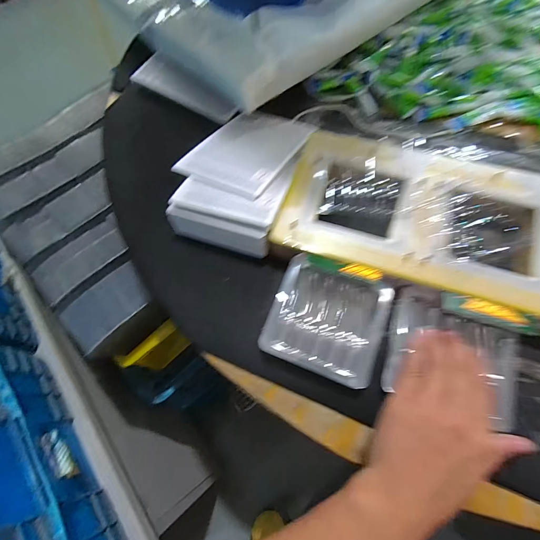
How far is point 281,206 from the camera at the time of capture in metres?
0.33

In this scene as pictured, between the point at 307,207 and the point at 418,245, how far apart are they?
4.71 inches

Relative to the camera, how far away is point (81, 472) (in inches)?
16.18

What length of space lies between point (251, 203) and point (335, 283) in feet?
0.41

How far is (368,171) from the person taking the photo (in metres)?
0.35

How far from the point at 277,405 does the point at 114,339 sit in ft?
0.99

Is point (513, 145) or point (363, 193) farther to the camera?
point (513, 145)

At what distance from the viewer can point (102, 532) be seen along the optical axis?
0.37m

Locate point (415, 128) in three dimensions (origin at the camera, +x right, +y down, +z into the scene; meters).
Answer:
(0.199, -0.195, 0.417)

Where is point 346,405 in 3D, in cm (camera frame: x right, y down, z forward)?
(7.3, 12.8, 28.8)

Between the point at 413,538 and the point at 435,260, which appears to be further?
the point at 435,260

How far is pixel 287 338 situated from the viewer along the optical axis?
296 millimetres

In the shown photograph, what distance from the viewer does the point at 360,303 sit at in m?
0.30

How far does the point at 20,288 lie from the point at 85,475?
348 mm

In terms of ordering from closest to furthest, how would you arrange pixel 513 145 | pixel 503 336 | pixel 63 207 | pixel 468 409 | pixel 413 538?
pixel 413 538, pixel 468 409, pixel 503 336, pixel 513 145, pixel 63 207

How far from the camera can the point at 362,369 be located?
0.912ft

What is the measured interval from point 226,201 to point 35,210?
43.2cm

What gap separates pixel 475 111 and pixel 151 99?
46.9 cm

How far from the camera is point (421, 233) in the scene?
0.31m

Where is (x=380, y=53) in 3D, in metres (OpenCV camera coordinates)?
(0.166, -0.325, 0.456)

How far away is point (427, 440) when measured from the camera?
219 millimetres

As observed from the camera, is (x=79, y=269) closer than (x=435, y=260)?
No

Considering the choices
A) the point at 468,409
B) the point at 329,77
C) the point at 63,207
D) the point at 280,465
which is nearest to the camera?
the point at 468,409
